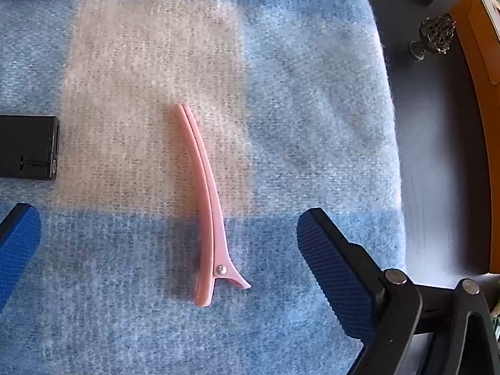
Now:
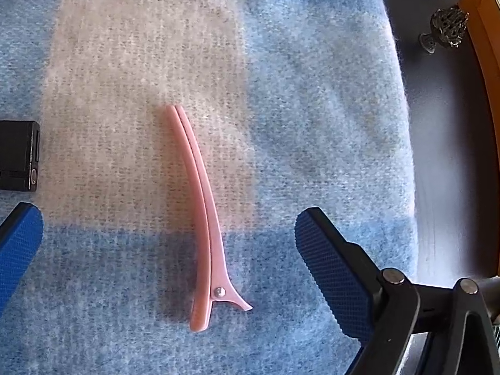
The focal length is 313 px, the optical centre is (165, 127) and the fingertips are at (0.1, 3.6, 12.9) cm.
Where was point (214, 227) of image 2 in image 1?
[216, 212]
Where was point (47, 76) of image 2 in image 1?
[66, 77]
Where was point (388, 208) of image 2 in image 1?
[375, 200]
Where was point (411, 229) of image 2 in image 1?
[398, 220]
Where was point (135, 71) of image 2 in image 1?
[146, 73]
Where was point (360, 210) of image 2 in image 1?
[348, 201]
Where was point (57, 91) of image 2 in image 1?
[76, 91]
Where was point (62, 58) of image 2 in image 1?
[80, 61]
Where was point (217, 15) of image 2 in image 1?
[219, 25]
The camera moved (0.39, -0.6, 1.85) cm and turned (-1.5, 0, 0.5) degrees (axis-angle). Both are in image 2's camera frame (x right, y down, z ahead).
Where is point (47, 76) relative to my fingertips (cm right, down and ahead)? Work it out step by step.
In image 1: (66, 77)
Lens distortion: too large to triangulate
Depth by eye ≈ 14.8 cm
Right of the camera ≈ -6.0 cm
Down from the camera ≈ -2.6 cm
Offset = (right, down, depth) - fingertips = (-6.0, -2.6, 14.8) - (0.1, 3.6, 12.9) = (-6.1, -6.2, 1.9) cm
Would closing now pinch that exact spot? no
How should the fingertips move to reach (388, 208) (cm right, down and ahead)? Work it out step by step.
In image 1: (375, 200)
Lens distortion: too large to triangulate
Depth by eye ≈ 13.9 cm
Right of the camera ≈ 12.6 cm
Down from the camera ≈ 4.6 cm
Offset = (right, down, depth) - fingertips = (12.6, 4.6, 13.9) - (0.1, 3.6, 12.9) = (12.5, 1.0, 1.0) cm
Would closing now pinch that exact spot? no
